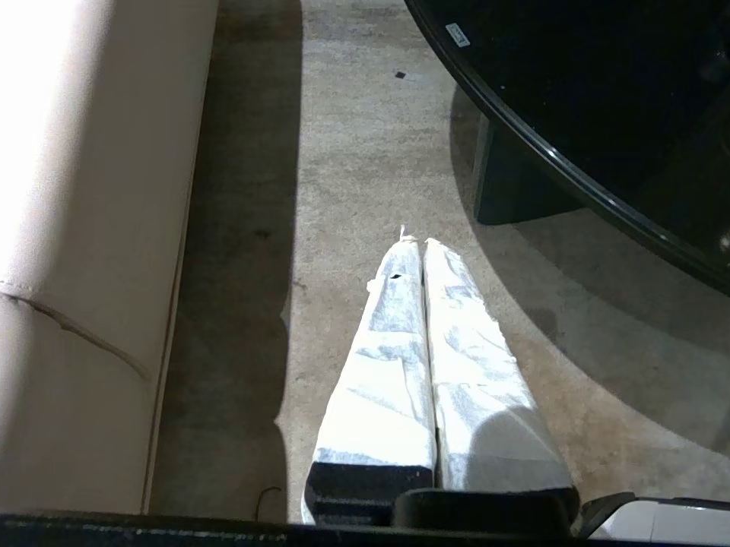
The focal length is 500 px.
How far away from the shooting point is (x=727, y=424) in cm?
67.8

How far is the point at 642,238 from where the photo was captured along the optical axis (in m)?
0.31

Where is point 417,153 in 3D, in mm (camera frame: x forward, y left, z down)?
(871, -92, -211)

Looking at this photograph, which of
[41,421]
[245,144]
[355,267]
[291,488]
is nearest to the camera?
[41,421]

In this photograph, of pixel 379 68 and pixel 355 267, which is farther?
pixel 379 68

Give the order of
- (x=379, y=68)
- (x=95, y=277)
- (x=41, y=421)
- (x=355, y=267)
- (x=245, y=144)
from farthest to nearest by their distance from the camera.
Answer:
(x=379, y=68)
(x=245, y=144)
(x=355, y=267)
(x=95, y=277)
(x=41, y=421)

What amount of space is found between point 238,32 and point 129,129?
0.66 m

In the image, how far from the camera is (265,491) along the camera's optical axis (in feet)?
2.06

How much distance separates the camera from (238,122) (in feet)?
2.92

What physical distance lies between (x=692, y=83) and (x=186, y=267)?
66.8 centimetres

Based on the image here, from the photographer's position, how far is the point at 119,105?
42.2cm

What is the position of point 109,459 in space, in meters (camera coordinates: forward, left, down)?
(0.404, 0.210, 0.153)

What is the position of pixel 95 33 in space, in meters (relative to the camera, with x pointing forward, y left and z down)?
(0.390, 0.212, -0.189)

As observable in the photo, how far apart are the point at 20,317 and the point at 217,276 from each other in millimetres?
452

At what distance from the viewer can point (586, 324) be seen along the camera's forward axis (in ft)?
2.42

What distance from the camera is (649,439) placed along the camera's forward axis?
666 millimetres

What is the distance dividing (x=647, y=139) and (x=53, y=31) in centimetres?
44.5

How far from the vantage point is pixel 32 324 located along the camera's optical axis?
31.2cm

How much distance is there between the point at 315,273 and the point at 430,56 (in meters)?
0.52

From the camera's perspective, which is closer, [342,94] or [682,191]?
[682,191]

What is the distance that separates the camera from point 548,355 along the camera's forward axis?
2.343 feet

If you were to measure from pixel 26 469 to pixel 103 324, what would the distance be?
0.13 metres

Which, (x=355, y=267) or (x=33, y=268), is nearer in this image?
(x=33, y=268)
